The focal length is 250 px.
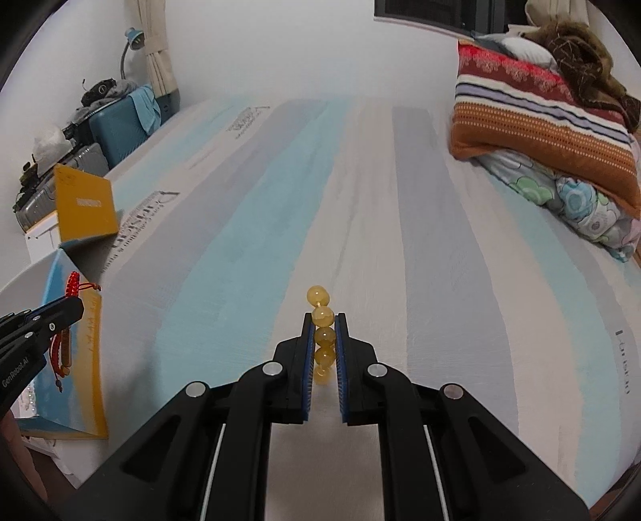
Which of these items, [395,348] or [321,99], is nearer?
[395,348]

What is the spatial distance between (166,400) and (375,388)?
0.836 feet

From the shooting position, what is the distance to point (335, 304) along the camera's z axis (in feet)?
0.956

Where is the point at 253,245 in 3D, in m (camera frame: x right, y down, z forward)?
(-0.110, -0.024, 0.358)

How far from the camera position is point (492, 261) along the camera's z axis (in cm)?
34.8

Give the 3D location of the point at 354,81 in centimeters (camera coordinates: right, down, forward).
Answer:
(11.1, -73.8, 81.2)

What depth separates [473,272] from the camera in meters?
0.332

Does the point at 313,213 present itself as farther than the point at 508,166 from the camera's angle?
No

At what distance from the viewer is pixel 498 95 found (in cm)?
44.7

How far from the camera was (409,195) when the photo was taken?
46.9 cm

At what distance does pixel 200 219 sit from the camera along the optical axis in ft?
1.320

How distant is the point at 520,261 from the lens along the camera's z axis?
13.76 inches

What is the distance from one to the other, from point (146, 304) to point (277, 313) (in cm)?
19.4

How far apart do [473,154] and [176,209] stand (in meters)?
0.773

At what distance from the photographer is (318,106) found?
2.667 ft

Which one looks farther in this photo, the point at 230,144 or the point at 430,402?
the point at 230,144

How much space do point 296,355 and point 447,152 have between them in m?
0.772

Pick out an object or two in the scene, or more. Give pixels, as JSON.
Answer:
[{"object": "yellow bead bracelet", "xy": [323, 317]}]
